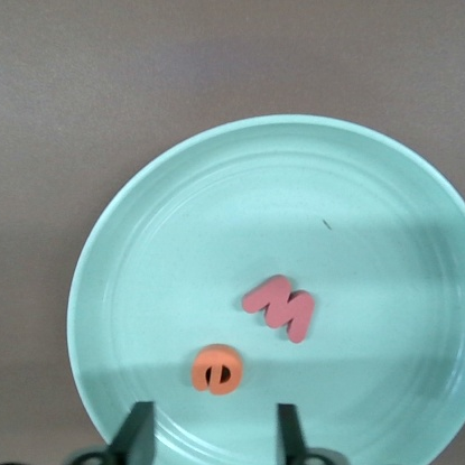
### Are my finger tips less than 20 centimeters off from the blue plate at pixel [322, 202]?
[1] No
[2] Yes
2

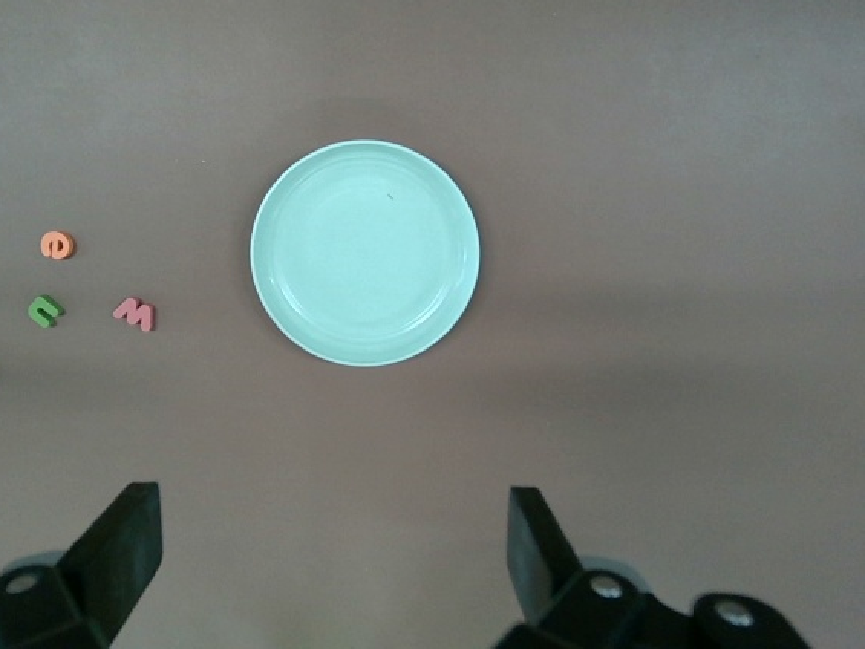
### Are my finger tips less than 80 centimeters off from the blue plate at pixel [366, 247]?
[1] Yes
[2] No
1

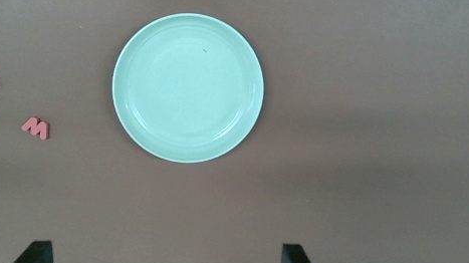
### Are my finger tips less than 60 centimeters off from the blue plate at pixel [188, 76]?
[1] Yes
[2] No
1

